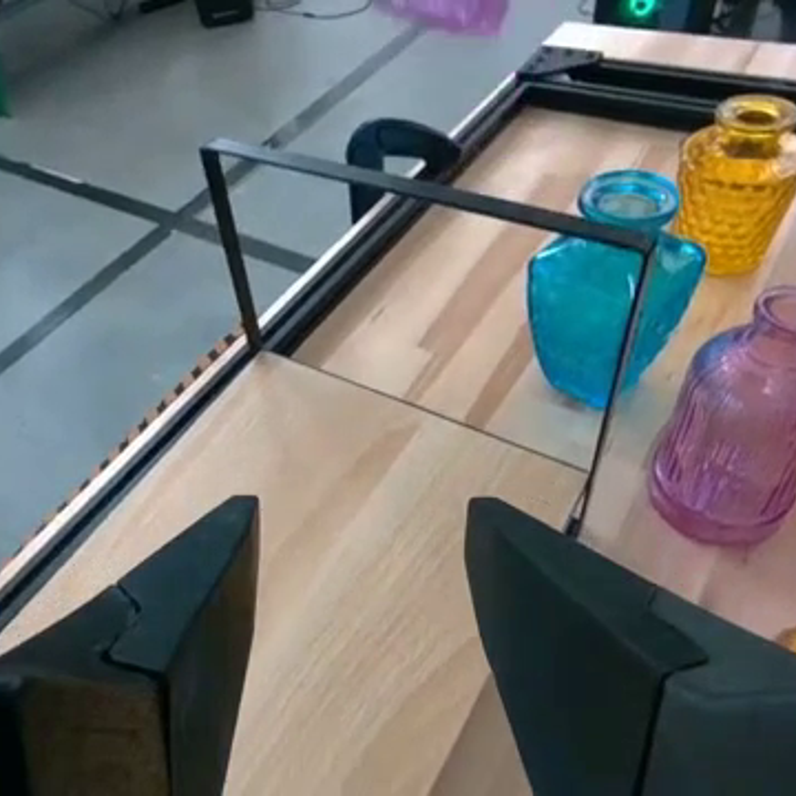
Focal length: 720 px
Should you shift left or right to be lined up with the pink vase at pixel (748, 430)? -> Right.
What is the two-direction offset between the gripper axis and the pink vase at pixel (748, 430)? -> Right 17.8cm and down 5.9cm.
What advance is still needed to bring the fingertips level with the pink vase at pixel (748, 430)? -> 18.7cm.
